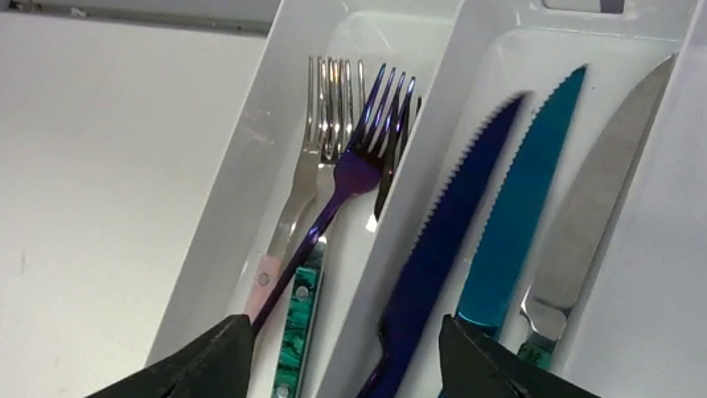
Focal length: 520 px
Q1. Sweeping a vertical line from the image's left edge toward its right, would it reach the green-handled utensil at pixel (x=284, y=382) before the dark blue knife at pixel (x=434, y=277)?
A1. yes

Q2. If you were moving the teal knife at pixel (x=516, y=237) instead, would you move it right or left, as the camera sees it, to put it dead centre?
A2. left

Q3. Would moving the gripper right in the camera's view bring it closer to the silver knife at pixel (x=601, y=197)?
A3. yes

Q4. If a text caption were centered exactly between the purple fork at pixel (x=350, y=176) and the teal knife at pixel (x=516, y=237), on which side of the caption would the purple fork at pixel (x=350, y=176) be: right or left?
A4. left

Q5. If the image were rotated 180 degrees, which side of the green-handled utensil at pixel (x=284, y=382) would the dark blue knife at pixel (x=434, y=277) be on, right or left?
A5. left

Q6. Turn the image upside down: which of the green-handled utensil at pixel (x=284, y=382) or the silver knife at pixel (x=601, y=197) would now appear lower?
A6. the silver knife

